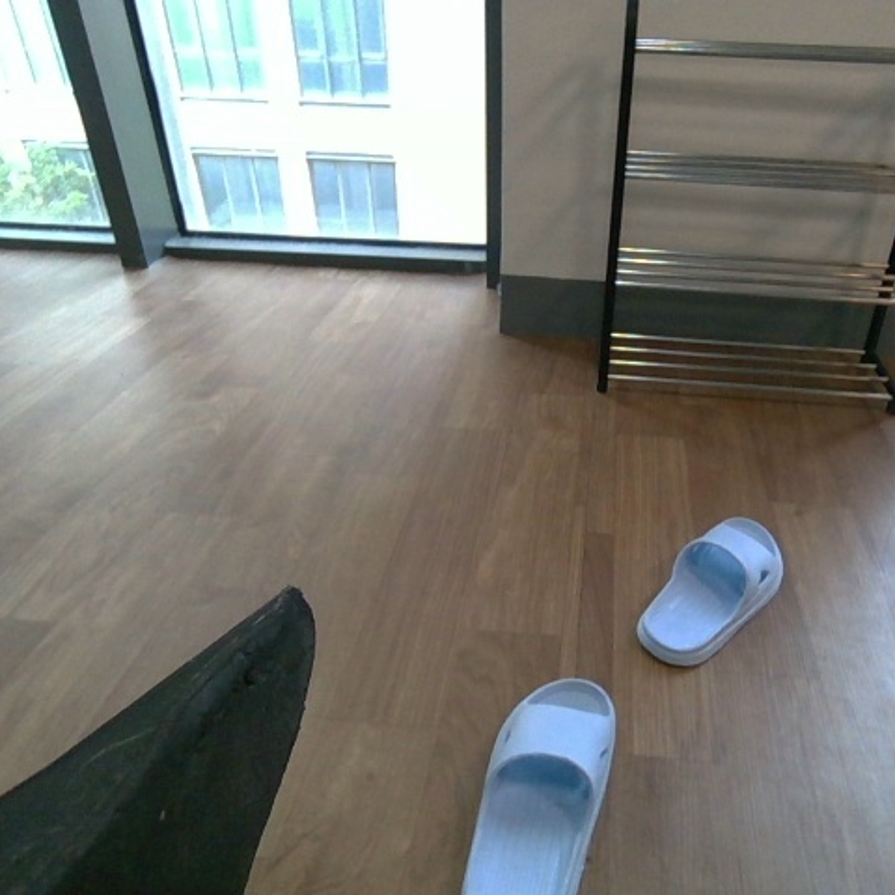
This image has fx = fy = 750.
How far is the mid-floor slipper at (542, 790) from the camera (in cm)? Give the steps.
True size ≈ 9.2 cm
Edges: (487, 779), (600, 803)
Size in pixels = √((600 - 487)² + (803 - 779)²) = 116 px
Depth = focal length · true size / size in pixels = 750 · 9.2 / 116 = 59.5 cm
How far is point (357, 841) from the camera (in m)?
0.599
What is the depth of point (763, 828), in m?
0.609
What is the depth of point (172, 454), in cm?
107.3
